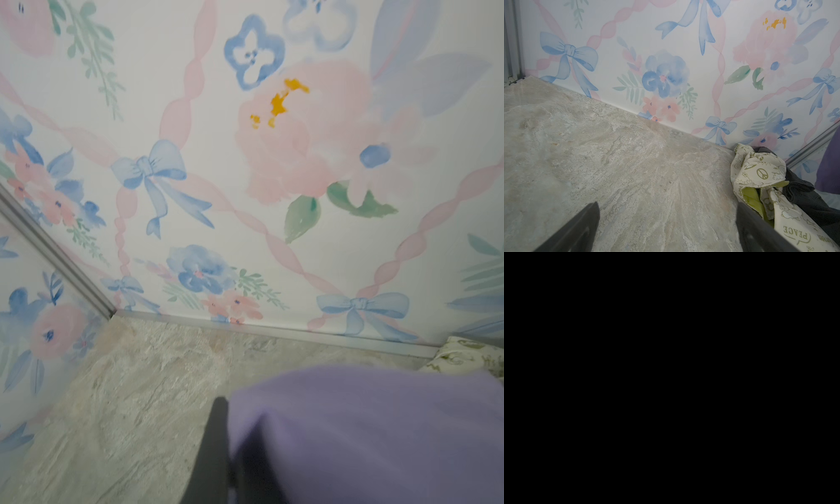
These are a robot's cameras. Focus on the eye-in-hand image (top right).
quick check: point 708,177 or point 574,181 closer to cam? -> Point 574,181 is closer.
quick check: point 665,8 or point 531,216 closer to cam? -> Point 531,216 is closer.
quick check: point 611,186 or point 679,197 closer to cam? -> Point 611,186 is closer.
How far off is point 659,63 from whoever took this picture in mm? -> About 437 millimeters.
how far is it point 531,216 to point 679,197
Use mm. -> roughly 258 millimeters
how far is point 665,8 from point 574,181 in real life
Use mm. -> Close to 425 millimeters.
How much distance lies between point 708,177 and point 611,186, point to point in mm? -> It's about 283 millimeters.
